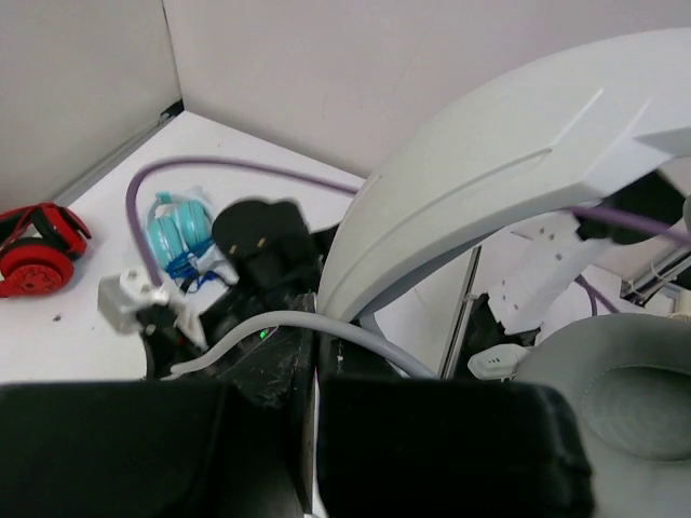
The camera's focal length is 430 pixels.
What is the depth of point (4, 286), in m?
0.584
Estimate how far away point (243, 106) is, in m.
0.906
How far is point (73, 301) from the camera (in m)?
0.637
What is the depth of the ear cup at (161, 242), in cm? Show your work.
Actual size ≈ 4.9 cm
Endpoints: (149, 248), (180, 234)
Apparent size = √((180 - 149)² + (248 - 234)²) = 34 px
Distance = focal length × actual size / apparent size = 430 × 4.9 / 34 = 62.0 cm
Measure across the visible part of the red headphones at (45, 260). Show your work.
Actual size ≈ 13.8 cm
Endpoints: (45, 203), (45, 294)
Apparent size = 294 - 203 = 91 px
